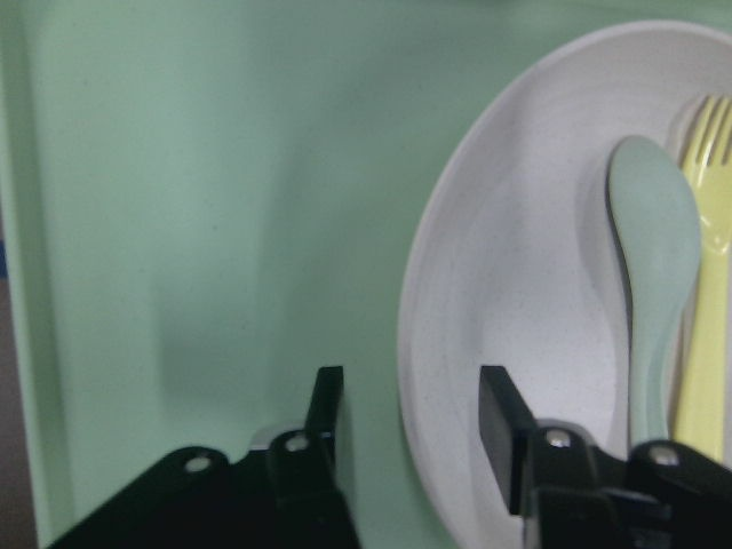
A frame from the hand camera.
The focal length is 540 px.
what sideways move puts the gripper in line with the fork?
A: right 11 centimetres
B: left 11 centimetres
A: right 11 centimetres
What's the gripper-frame vertical offset between the gripper's line and the plate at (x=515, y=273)?
A: down 3 centimetres
B: up 3 centimetres
B: up 3 centimetres
Please say if the plate is on the left or right of the tool.
A: right
B: left
A: right
How far forward is the plate, measured from the fingertips along where the gripper points?
A: 1 centimetre
B: 2 centimetres
B: 2 centimetres
Vertical misalignment, gripper frame, to the fork: how much and which way?
A: down 7 centimetres
B: up 7 centimetres
B: up 7 centimetres
how far forward must the claw go to be level with the fork
A: 9 centimetres
B: 2 centimetres
C: 3 centimetres
D: 5 centimetres
D: 5 centimetres
